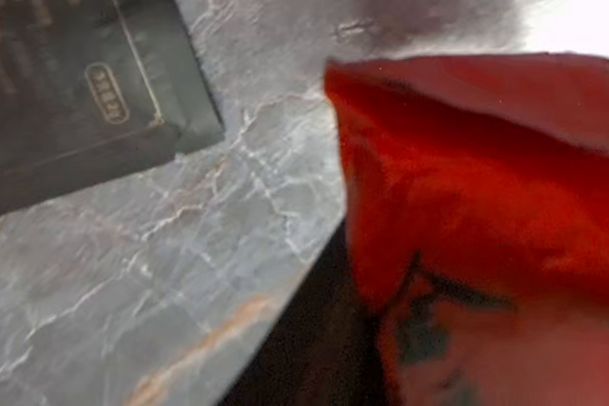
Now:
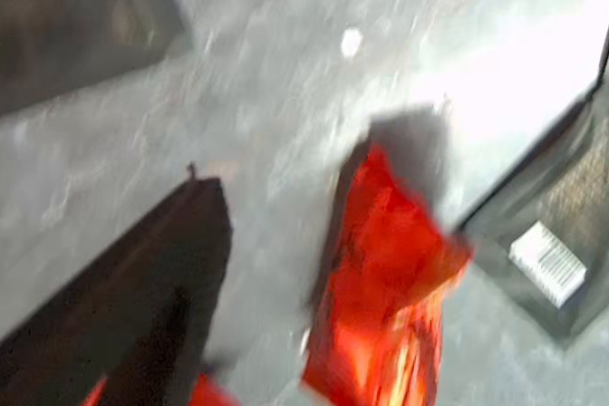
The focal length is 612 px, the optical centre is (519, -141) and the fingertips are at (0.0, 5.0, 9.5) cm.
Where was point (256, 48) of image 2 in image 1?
[315, 135]
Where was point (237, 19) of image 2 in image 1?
[288, 92]
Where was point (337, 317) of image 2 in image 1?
out of view
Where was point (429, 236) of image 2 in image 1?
out of view
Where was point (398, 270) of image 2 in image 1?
out of view
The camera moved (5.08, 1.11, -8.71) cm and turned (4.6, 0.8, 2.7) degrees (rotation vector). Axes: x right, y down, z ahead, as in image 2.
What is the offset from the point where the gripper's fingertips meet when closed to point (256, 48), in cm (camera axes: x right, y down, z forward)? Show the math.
Match in image 1: (315, 135)
Lens distortion: small
Corrected for the turn = (315, 135) rotated by (-4.6, -0.8, -2.7) degrees = (312, 208)
Parallax in y = 208 - 48 = 160 px
Pixels from centre = 208 - (-141) = 349 px
Depth = (focal length · move down - pixels from centre · move ahead) / parallax = (612 · 1.11 - 349 · (-8.71)) / 160 = (679.32 - (-3039.79)) / 160 = 3719.11 / 160 = 23.2 cm
Right of the camera ≈ -10.0 cm
Down from the camera ≈ 6.7 cm
Offset = (right, down, depth) - fingertips = (-10.0, 6.7, 23.2) - (0.0, 5.0, 9.5) = (-10.0, 1.7, 13.7) cm
Between the fingers? no
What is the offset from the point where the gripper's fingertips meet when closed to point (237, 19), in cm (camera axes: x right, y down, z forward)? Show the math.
Match in image 1: (288, 92)
Lens distortion: small
Corrected for the turn = (288, 92) rotated by (-4.6, -0.8, -2.7) degrees = (283, 163)
Parallax in y = 163 - 19 = 144 px
Pixels from centre = 163 - (-141) = 304 px
Depth = (focal length · move down - pixels from centre · move ahead) / parallax = (612 · 1.11 - 304 · (-8.71)) / 144 = (679.32 - (-2647.84)) / 144 = 3327.16 / 144 = 23.1 cm
Right of the camera ≈ -10.7 cm
Down from the camera ≈ 5.7 cm
Offset = (right, down, depth) - fingertips = (-10.7, 5.7, 23.1) - (0.0, 5.0, 9.5) = (-10.7, 0.7, 13.6) cm
Between the fingers? no
